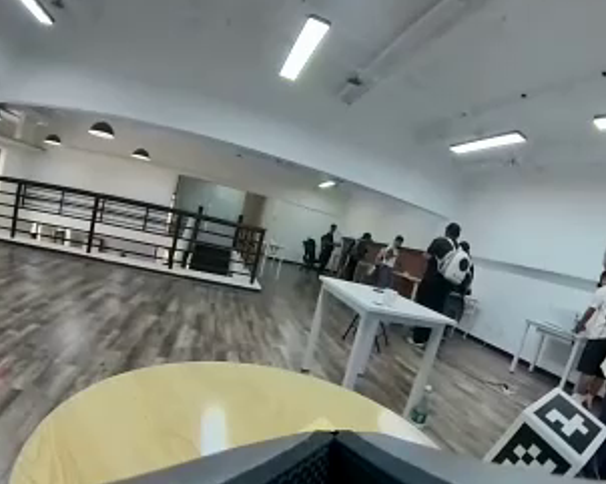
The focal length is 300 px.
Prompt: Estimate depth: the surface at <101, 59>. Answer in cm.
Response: 387.4cm

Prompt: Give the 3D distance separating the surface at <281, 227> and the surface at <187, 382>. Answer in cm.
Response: 550.2cm

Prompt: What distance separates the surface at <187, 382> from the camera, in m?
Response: 0.477m

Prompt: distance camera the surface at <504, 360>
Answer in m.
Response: 3.631m

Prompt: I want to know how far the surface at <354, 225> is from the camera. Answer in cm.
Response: 594.9cm

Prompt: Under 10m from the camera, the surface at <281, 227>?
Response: yes

